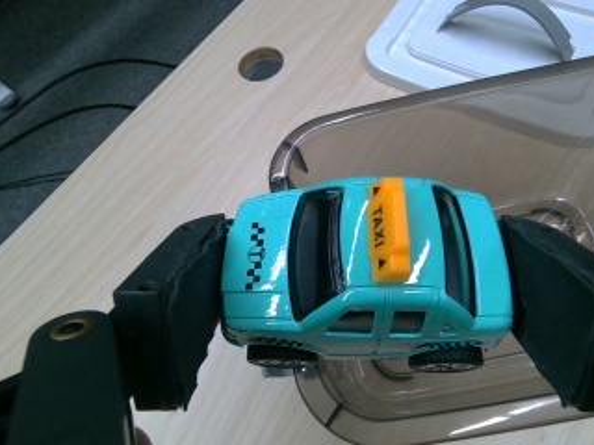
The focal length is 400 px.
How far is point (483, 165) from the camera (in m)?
0.278
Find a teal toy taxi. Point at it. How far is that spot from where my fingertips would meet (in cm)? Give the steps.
Where the fingertips would meet: pixel (363, 249), depth: about 11.4 cm
Teal toy taxi: pixel (364, 273), depth: about 7.4 cm
Ahead = object depth - fingertip depth = 7.4 - 11.4 = -4.0 cm
Right of the fingertips: about -0.3 cm
Down from the fingertips: about 0.2 cm
Straight-line distance = sqrt(ahead^2 + right^2 + down^2) = sqrt((-4.0)^2 + (-0.3)^2 + 0.2^2) = 4.0 cm
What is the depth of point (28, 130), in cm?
132.5
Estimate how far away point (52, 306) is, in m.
0.338
